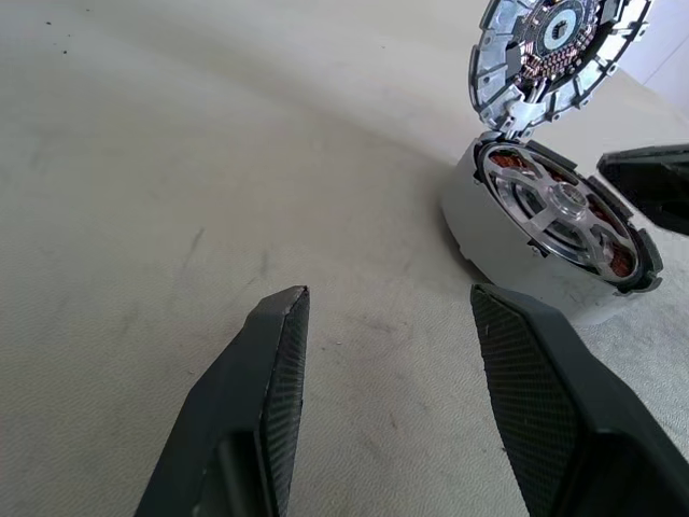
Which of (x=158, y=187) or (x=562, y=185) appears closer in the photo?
(x=158, y=187)

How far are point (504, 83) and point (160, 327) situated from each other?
16.1 cm

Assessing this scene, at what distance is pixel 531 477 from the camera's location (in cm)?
7.3

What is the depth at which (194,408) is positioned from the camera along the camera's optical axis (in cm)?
6.4

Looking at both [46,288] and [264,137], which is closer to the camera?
[46,288]

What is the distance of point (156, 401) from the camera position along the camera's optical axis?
95 millimetres

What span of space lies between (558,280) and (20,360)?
0.156 metres

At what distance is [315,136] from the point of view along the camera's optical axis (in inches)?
7.60

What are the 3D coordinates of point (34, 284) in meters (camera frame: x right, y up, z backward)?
(-0.076, -0.005, -0.102)

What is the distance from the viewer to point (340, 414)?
0.360ft

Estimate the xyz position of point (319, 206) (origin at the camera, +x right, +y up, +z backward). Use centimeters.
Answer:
(-0.9, 2.2, -16.2)

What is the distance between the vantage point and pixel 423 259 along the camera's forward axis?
0.165 metres

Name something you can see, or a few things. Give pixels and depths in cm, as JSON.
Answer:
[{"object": "spoked rotor", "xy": [561, 207], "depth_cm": 16.9}]

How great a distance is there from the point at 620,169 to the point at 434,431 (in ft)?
0.402

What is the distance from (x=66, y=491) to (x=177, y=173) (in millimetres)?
99

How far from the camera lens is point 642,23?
17.9 centimetres

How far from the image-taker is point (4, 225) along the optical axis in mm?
109

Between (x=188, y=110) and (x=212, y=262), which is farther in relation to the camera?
(x=188, y=110)
